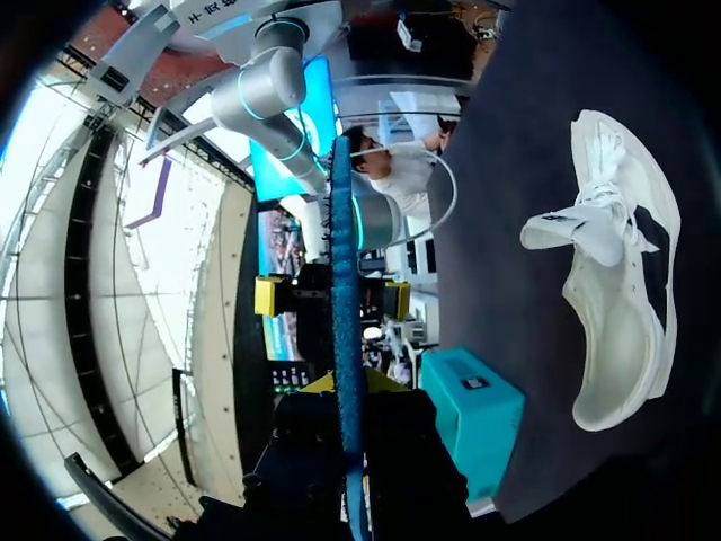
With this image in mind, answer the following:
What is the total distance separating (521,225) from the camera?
34.4 centimetres

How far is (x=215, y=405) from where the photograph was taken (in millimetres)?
4660

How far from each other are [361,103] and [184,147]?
13.407ft

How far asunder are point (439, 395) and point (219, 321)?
5979 millimetres

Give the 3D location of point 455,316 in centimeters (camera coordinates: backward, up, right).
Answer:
(-75.2, -13.6, 32.9)

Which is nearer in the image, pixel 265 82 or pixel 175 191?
pixel 265 82

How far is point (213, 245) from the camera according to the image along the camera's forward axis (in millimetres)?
5148

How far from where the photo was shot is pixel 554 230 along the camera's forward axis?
0.326ft

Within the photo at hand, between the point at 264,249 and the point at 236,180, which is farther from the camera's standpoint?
the point at 264,249

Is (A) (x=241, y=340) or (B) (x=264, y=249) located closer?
(A) (x=241, y=340)

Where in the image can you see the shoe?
(614, 306)

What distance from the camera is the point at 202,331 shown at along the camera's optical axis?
476.8 cm

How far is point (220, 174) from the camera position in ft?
16.000

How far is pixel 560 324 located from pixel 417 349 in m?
2.204

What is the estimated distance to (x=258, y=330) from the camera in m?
6.469

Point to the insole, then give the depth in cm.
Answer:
[346,293], 6.7 cm

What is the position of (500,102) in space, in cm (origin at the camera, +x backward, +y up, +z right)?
(-29.6, 32.5, 26.6)

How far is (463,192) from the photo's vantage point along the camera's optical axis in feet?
1.920

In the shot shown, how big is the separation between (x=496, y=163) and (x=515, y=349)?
372 mm
